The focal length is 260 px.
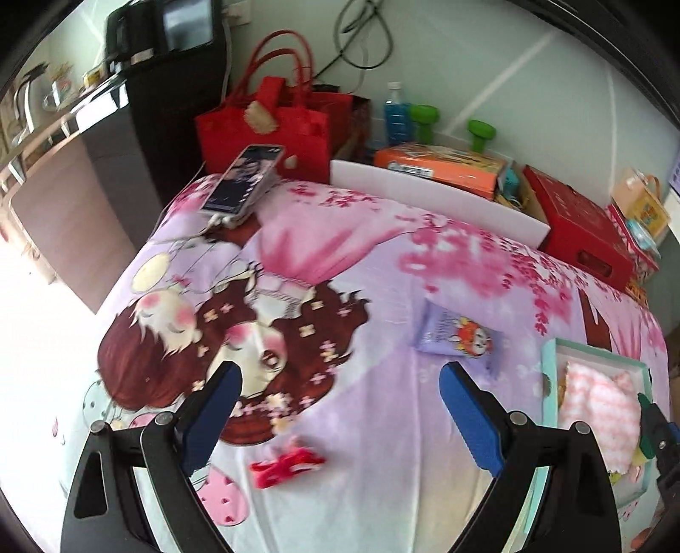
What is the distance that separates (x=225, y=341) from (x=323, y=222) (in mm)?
203

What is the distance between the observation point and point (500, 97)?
40.5cm

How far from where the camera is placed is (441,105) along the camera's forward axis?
0.486 metres

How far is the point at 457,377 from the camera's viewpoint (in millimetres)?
95

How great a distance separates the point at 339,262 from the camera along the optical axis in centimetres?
30.8

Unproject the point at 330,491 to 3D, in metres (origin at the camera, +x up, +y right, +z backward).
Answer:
(-0.162, -0.007, -0.169)

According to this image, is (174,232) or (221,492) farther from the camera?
(174,232)

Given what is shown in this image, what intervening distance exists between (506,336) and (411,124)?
52.0cm

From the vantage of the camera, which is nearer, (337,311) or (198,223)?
(337,311)

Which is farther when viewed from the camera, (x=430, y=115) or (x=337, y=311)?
(x=430, y=115)

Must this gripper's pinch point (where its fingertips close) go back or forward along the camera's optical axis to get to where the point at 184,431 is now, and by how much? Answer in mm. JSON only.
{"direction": "back", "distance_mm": 69}

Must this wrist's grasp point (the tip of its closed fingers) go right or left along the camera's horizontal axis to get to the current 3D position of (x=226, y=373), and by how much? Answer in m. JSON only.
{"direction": "left", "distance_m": 0.045}

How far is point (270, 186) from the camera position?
15.90 inches

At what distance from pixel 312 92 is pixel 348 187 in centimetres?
21.0

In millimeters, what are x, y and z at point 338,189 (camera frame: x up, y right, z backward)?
(169, 0, -407)

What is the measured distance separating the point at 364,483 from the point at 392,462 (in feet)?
0.099

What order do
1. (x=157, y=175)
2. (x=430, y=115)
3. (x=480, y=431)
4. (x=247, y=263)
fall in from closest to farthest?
1. (x=480, y=431)
2. (x=247, y=263)
3. (x=157, y=175)
4. (x=430, y=115)

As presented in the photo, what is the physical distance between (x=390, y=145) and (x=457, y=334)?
523mm

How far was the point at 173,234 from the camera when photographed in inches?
12.18

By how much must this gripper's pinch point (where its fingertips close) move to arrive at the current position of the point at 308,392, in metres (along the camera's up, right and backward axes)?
(-0.054, -0.027, -0.090)

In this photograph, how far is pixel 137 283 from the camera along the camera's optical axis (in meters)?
0.259

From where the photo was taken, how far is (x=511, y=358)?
242mm

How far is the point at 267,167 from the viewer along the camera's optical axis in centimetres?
36.2

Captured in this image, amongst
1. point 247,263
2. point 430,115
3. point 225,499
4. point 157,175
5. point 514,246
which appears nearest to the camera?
point 225,499

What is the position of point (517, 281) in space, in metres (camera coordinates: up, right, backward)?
(0.016, 0.253, -0.308)

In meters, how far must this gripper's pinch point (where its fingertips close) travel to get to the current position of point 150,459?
0.099

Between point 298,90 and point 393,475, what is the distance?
0.528 m
